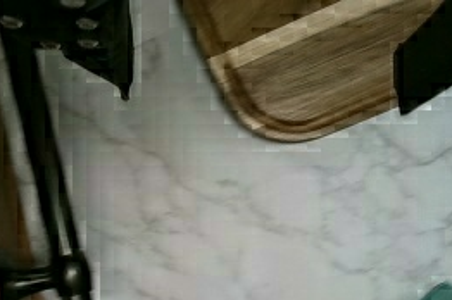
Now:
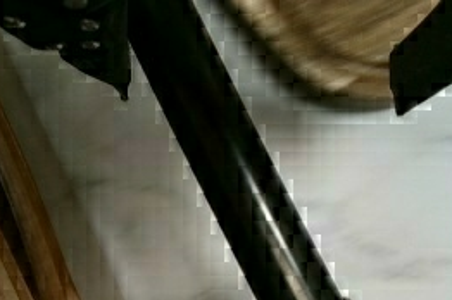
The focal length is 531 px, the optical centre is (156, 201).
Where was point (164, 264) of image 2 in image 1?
[150, 194]
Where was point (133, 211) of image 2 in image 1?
[141, 163]
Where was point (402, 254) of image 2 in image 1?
[274, 219]
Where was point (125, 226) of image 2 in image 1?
[134, 170]
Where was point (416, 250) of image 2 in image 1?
[282, 219]
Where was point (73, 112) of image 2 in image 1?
[121, 103]
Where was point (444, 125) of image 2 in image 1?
[317, 157]
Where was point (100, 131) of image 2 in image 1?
[134, 117]
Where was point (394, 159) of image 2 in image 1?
[284, 169]
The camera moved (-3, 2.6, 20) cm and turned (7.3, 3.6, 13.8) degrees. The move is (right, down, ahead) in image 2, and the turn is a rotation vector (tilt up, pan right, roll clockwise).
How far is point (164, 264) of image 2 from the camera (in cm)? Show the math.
Same point in image 1: (150, 194)
Lens distortion: small
With the camera's turn undone = (150, 194) rotated by (-7.3, -3.6, -13.8) degrees = (123, 267)
Parallax in x = 123 - 164 = -41 px
Pixels from centre = 123 - 156 = -33 px
Depth = (focal length * move right - pixels from centre * move ahead) / parallax = (531 * (-3) - (-33) * 20) / (-41) = (-1593 - (-660)) / (-41) = -933 / (-41) = 22.8 cm
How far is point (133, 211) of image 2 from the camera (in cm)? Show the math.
Same point in image 1: (141, 163)
Lens distortion: small
With the camera's turn undone = (141, 163) rotated by (-7.3, -3.6, -13.8) degrees = (107, 239)
Parallax in y = 239 - 211 = 28 px
Pixels from centre = 239 - 201 = 38 px
Depth = (focal length * move down - pixels from centre * move ahead) / parallax = (531 * 2.6 - 38 * 20) / 28 = (1380.6 - 760) / 28 = 620.6 / 28 = 22.2 cm
